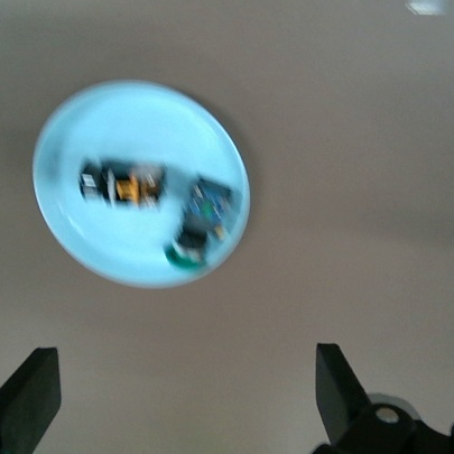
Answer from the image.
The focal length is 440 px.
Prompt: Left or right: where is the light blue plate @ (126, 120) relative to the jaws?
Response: left

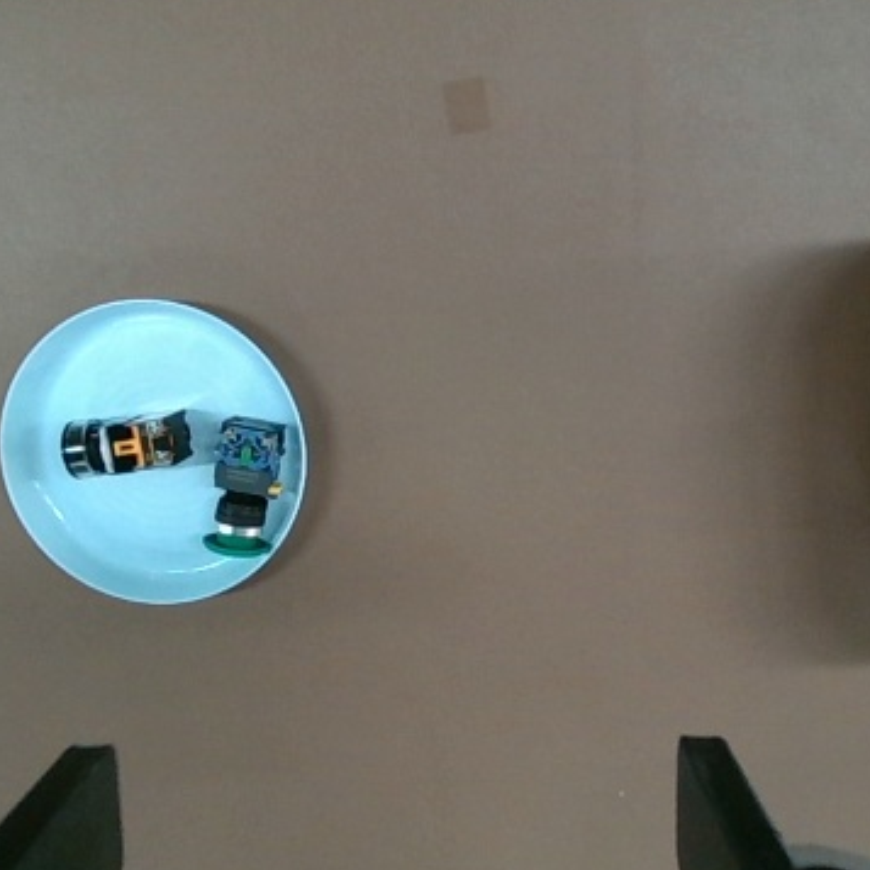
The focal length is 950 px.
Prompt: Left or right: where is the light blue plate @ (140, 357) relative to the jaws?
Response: left

